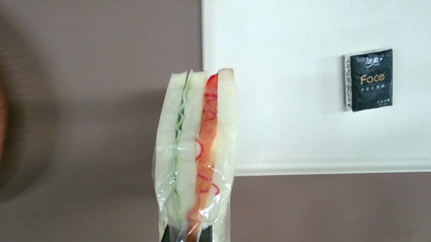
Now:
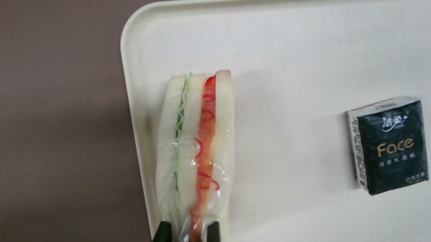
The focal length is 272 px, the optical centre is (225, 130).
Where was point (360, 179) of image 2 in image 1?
[347, 102]
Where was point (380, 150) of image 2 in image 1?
[362, 80]
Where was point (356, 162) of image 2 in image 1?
[346, 90]
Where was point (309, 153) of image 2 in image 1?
[315, 81]
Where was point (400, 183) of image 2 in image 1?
[373, 105]
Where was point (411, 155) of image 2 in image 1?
[382, 85]
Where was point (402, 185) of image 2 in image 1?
[374, 106]
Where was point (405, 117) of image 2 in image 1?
[381, 59]
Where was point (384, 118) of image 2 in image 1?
[367, 58]
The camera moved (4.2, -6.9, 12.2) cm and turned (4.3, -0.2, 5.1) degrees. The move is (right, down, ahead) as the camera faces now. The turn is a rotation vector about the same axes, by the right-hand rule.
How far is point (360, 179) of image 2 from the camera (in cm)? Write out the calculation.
Same point in image 1: (347, 102)
Lens distortion: small
Without the rotation = (347, 102) rotated by (-4.3, 0.2, -5.1) degrees = (345, 112)
Disparity in y = 112 − 179 = -67 px
Pixels from centre = 112 − 130 = -18 px
Depth = (focal length × move down − pixels from centre × move ahead) ÷ disparity = (272 × (-6.9) − (-18) × 12.2) ÷ (-67) = (-1876.8 − (-219.6)) ÷ (-67) = -1657.2 ÷ (-67) = 24.7 cm
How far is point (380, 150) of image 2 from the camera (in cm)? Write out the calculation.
Same point in image 1: (362, 80)
Lens distortion: small
Without the rotation = (362, 80) rotated by (-4.3, 0.2, -5.1) degrees = (357, 89)
Disparity in y = 89 − 150 = -61 px
Pixels from centre = 89 − 130 = -41 px
Depth = (focal length × move down − pixels from centre × move ahead) ÷ disparity = (272 × (-6.9) − (-41) × 12.2) ÷ (-61) = (-1876.8 − (-500.2)) ÷ (-61) = -1376.6 ÷ (-61) = 22.6 cm
